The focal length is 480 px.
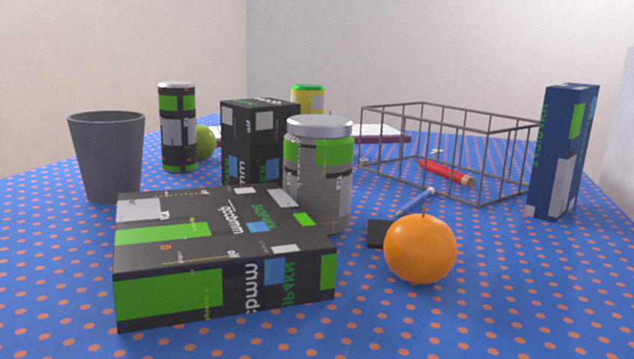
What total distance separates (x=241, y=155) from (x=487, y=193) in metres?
0.359

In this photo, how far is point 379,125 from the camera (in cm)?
110.5

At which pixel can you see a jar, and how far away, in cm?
(320, 168), 49.5 cm

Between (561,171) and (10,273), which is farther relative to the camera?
(561,171)

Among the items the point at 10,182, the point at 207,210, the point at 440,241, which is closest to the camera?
the point at 440,241

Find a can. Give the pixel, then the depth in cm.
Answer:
(178, 126), 70.9 cm

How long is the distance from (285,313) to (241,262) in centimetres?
5.6

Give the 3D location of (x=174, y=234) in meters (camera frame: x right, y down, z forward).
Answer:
(-0.117, 0.045, 0.399)

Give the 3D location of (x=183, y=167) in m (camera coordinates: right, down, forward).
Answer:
(-0.201, -0.017, 0.729)

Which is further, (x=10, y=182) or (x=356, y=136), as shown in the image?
(x=356, y=136)

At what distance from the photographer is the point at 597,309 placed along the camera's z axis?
1.325 feet

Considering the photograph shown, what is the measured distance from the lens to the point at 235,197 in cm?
49.2

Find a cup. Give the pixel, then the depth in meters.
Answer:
(108, 152), 0.571 meters

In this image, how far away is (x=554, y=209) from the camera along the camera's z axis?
0.590 m

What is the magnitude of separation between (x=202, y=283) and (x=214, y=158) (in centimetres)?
49.1

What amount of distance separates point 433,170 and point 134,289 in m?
0.549

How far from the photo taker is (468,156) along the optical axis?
35.93 inches

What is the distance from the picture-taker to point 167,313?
35.4cm

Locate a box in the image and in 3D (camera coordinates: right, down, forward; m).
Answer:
[215, 255], at (-0.076, 0.057, 0.365)

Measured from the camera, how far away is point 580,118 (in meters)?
0.574

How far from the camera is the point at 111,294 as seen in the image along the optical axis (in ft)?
1.305
